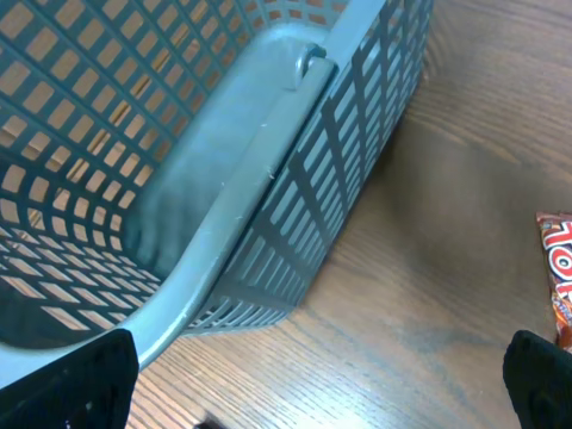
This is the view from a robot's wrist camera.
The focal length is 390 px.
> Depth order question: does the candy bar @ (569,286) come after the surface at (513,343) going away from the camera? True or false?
true
